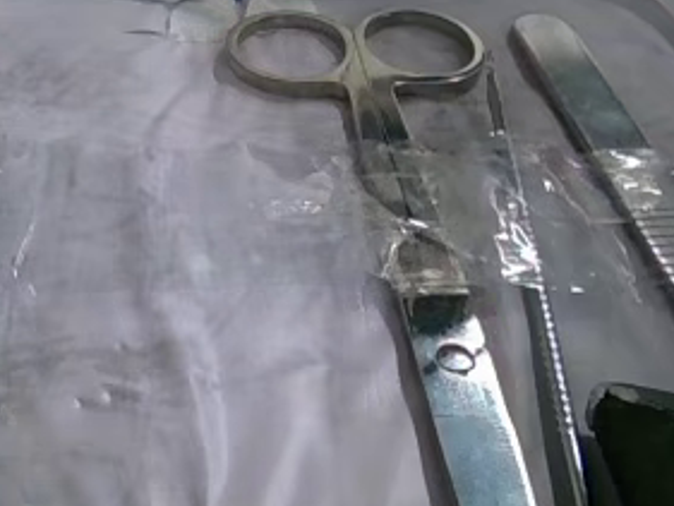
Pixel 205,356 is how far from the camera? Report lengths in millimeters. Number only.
110

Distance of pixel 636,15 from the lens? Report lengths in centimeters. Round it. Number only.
18

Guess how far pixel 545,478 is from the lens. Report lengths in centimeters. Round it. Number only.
10

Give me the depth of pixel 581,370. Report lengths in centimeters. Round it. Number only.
11

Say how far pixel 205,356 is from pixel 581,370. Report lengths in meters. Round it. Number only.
0.04

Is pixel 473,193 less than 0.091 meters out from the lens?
no

